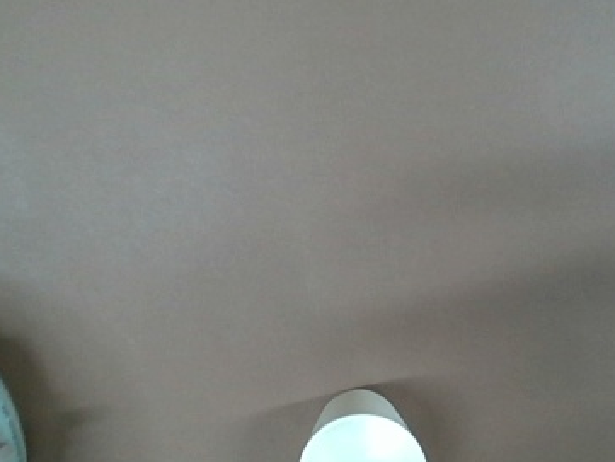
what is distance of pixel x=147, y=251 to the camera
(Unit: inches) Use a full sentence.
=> The range from the camera to pixel x=147, y=251 is 18.0 in.
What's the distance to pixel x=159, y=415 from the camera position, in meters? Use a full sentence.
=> Seen from the camera, pixel x=159, y=415 lies at a depth of 0.466 m.
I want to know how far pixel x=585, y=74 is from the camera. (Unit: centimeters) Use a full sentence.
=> The camera sees pixel x=585, y=74 at a depth of 43.9 cm.
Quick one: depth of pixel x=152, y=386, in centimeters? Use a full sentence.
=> Measured from the camera, pixel x=152, y=386 is 46.4 cm away.
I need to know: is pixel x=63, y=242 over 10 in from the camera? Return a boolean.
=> true
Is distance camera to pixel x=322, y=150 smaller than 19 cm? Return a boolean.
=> false
